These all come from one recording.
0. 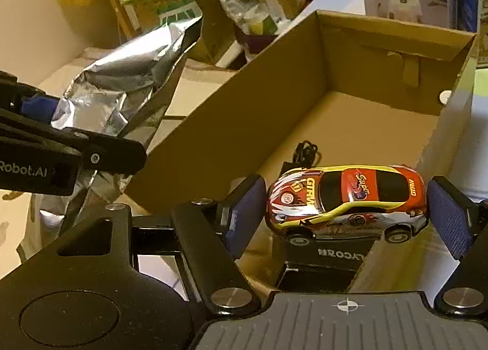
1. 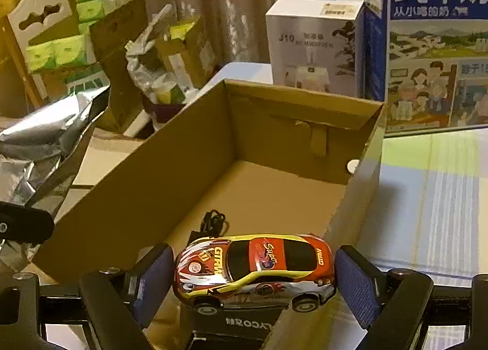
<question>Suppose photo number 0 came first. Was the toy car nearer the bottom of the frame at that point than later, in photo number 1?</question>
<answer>no</answer>
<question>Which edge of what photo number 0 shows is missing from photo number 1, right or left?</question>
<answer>left</answer>
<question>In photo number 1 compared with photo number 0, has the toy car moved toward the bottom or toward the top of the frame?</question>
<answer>toward the bottom</answer>
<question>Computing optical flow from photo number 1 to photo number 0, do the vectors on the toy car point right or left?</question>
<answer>right</answer>
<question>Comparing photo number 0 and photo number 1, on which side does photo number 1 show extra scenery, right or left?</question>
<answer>right</answer>
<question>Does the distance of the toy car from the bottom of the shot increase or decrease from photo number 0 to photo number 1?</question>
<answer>decrease</answer>
